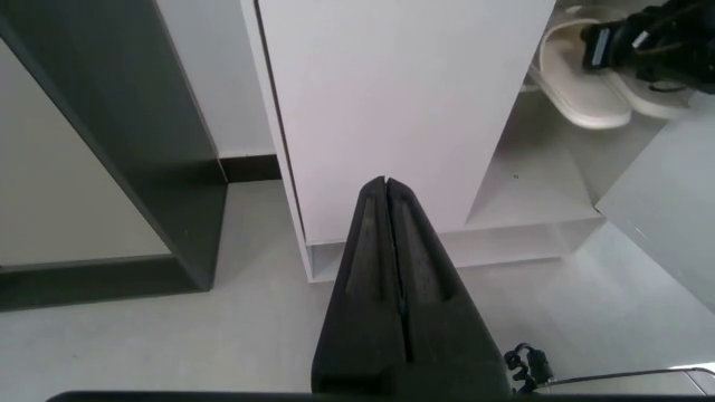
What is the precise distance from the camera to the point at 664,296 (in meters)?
0.604

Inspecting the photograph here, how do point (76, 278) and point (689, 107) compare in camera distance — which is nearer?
point (689, 107)

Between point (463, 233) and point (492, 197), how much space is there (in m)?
0.107

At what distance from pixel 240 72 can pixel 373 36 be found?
33.8 cm

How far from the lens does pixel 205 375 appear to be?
0.518 m

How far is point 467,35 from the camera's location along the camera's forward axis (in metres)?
0.296

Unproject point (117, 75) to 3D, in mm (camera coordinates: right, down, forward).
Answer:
(-252, -139, 380)

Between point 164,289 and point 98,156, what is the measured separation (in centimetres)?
29.0

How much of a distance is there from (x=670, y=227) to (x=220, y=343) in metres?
0.629

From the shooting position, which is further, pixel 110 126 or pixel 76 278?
pixel 76 278

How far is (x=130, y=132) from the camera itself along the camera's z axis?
0.396 meters

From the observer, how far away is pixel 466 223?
0.529 metres

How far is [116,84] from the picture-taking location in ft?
1.235

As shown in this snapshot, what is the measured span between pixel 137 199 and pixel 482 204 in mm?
458

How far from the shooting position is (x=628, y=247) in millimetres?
658

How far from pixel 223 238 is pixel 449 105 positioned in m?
0.472

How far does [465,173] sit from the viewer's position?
0.433 meters

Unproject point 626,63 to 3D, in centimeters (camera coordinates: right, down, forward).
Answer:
(31.1, -16.5, 41.3)

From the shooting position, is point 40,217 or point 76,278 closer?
point 40,217

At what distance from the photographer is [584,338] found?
0.563m

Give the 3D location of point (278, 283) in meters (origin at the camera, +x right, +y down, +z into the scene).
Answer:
(-0.129, 0.128, 0.603)
